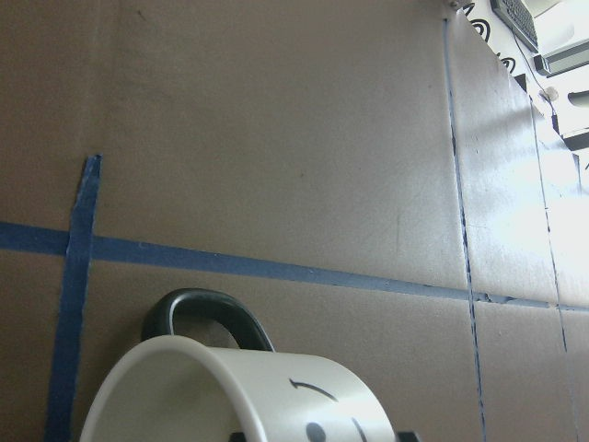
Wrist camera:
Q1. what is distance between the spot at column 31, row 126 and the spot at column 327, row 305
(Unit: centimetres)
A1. Around 19.1 cm.

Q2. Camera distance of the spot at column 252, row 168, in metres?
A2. It's roughly 0.251 m from the lens.

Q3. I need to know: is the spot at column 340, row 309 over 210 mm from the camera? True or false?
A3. true

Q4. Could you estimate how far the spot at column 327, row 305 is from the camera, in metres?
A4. The spot at column 327, row 305 sits about 0.280 m away.

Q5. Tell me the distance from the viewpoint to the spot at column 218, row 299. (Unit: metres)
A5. 0.209 m.

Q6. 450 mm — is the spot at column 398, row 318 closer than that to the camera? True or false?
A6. true

